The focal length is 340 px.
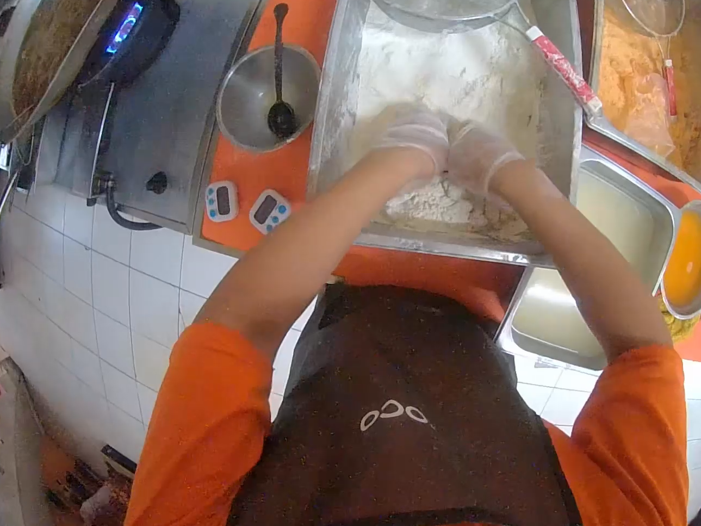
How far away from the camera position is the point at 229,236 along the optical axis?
0.547 metres

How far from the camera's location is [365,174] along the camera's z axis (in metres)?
0.317

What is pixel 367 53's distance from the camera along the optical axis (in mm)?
448

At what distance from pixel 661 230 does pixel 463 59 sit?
0.458 m

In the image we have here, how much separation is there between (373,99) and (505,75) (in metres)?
0.221

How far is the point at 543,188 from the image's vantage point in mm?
308

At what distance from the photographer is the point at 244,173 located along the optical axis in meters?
0.547

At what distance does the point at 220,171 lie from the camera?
0.543m

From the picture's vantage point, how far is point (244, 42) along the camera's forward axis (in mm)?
505

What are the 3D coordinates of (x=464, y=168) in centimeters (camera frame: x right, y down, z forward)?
(13.5, -11.5, 37.4)

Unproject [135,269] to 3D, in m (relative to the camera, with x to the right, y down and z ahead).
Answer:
(-1.237, 0.041, 1.626)

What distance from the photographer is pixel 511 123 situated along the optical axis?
46.0 cm

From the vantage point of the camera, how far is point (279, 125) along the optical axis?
1.637 feet

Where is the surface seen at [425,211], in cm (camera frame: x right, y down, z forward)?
(10.3, -7.1, 45.4)
